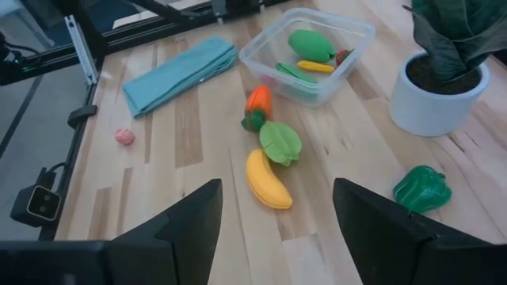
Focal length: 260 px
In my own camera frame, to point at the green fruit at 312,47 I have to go up.
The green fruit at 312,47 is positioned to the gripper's right.
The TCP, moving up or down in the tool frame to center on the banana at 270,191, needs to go four inches down.
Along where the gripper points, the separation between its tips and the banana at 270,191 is seven inches.
